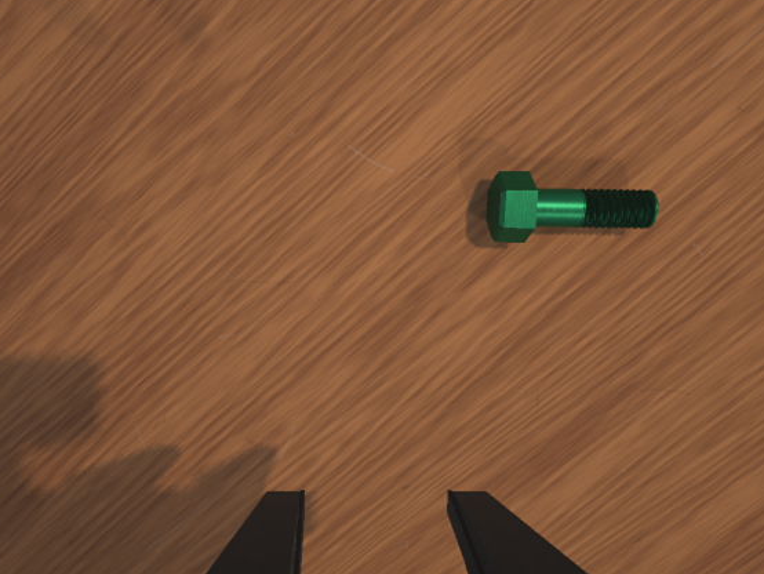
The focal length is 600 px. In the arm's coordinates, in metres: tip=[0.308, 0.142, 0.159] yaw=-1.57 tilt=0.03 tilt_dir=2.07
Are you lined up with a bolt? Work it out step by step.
Bolt: pixel (561, 207)
Where the gripper would land: (359, 326)
Offset right in the picture ≈ 0.079 m
Offset up in the picture ≈ 0.053 m
Picture right, in the arm's axes = (cos(yaw), sin(yaw)) = (cos(-1.57), sin(-1.57)) = (0.001, -1.000)
Picture up, in the arm's axes = (-sin(yaw), cos(yaw)) = (1.000, 0.001)
Move = offset right · picture right + offset up · picture up = 0.079 · (0.001, -1.000) + 0.053 · (1.000, 0.001) = (0.053, -0.079) m
Goal = tip + move = (0.308, 0.142) + (0.053, -0.079) = (0.361, 0.063) m
Length of the move = √(0.053² + (-0.079)²) = 0.095 m
Lined up (within 0.02 m)? 0.095 ≥ 0.02, so no
